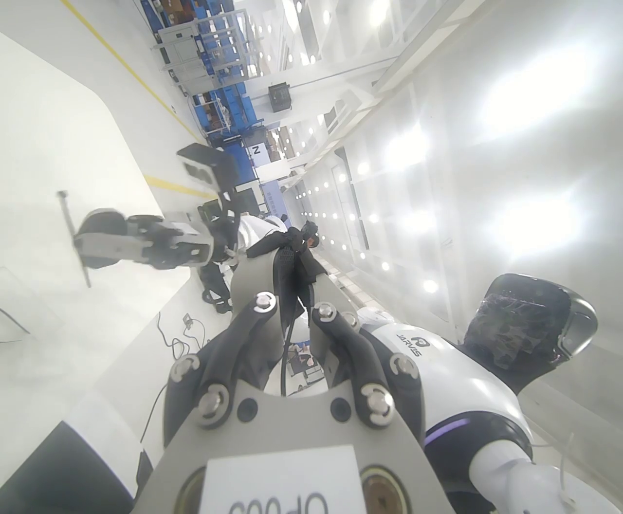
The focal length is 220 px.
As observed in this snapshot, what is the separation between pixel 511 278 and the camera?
51.6 centimetres

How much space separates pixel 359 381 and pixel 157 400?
172.0 centimetres

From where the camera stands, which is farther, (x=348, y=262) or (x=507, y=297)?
(x=348, y=262)

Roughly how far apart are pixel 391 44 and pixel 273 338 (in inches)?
248.46

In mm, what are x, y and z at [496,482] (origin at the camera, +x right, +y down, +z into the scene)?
(287, 330, 316)

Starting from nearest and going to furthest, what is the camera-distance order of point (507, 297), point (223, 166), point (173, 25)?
point (223, 166), point (507, 297), point (173, 25)

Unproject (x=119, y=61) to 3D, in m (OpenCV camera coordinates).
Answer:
(-2.010, -2.161, 2.417)

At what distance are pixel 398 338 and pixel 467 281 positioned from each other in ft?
14.807

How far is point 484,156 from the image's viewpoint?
10.762ft

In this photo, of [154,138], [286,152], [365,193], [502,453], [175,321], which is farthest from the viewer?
[286,152]

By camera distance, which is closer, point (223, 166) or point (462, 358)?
point (223, 166)

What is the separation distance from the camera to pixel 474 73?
3.188 meters

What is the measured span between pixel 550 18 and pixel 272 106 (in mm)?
4418

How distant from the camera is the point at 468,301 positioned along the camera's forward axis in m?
4.056

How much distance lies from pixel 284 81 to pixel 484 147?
4144 millimetres

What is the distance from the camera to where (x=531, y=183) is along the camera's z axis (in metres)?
2.847

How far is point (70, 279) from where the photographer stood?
1.170ft

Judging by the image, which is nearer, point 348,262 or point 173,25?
point 173,25

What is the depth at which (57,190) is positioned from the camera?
39.1cm

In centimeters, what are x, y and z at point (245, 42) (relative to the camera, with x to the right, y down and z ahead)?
(-111.7, -435.7, 443.1)

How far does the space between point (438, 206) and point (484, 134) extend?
4.177 feet

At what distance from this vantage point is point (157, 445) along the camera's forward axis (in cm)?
118.2

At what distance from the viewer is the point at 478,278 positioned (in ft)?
12.346
